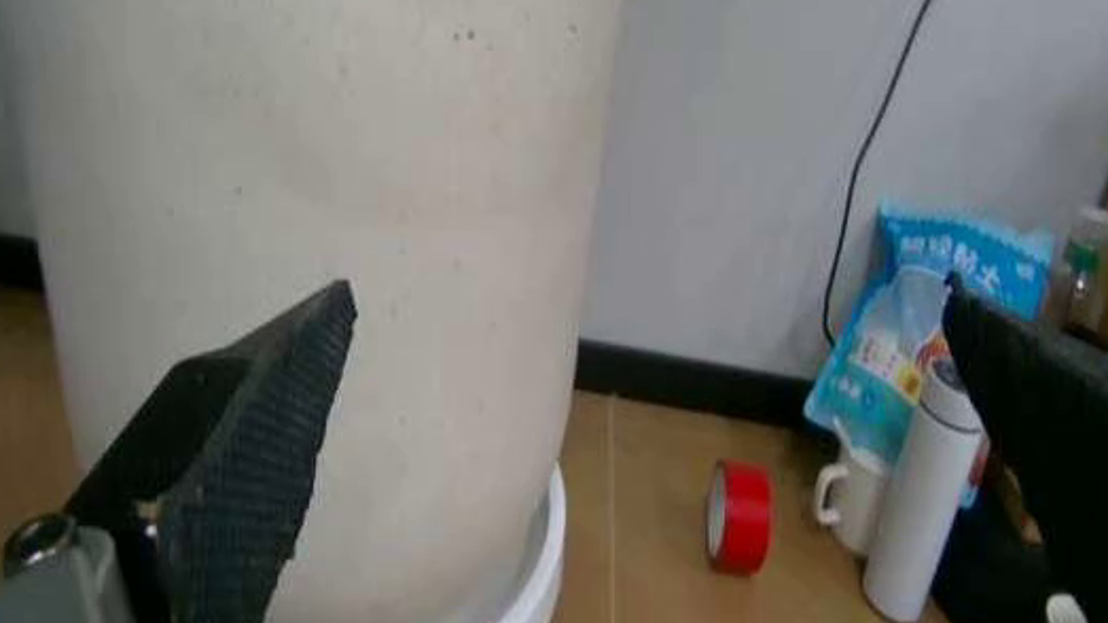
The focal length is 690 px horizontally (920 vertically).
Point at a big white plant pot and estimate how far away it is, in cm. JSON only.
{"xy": [291, 77], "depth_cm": 32.2}
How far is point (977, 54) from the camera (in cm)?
82.1
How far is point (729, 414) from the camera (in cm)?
97.4
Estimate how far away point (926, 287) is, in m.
0.802
